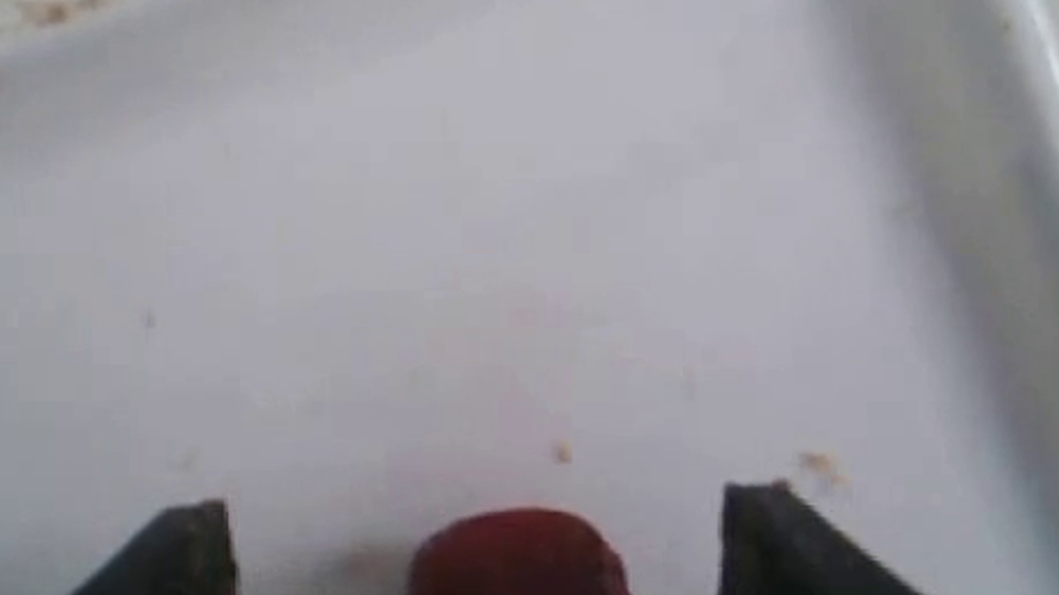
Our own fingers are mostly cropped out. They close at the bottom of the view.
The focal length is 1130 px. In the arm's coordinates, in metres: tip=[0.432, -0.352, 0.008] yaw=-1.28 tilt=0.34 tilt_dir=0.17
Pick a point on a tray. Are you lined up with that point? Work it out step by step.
Tray: pixel (612, 160)
Going straight down, the gripper lands at: (468, 559)
Offset right in the image ~ 0.020 m
Offset up in the image ~ 0.046 m
Image right, in the arm's axes = (cos(yaw), sin(yaw)) = (cos(-1.28), sin(-1.28)) = (0.287, -0.958)
Image up, in the arm's axes = (-sin(yaw), cos(yaw)) = (0.958, 0.287)
Move = offset right * image right + offset up * image up = 0.020 * (0.287, -0.958) + 0.046 * (0.958, 0.287) = (0.050, -0.006) m
Goal = tip + move = (0.432, -0.352) + (0.050, -0.006) = (0.482, -0.358) m
Length of the move = sqrt(0.050**2 + (-0.006)**2) = 0.050 m
Lined up (within 0.02 m)? 0.050 >= 0.02, so no
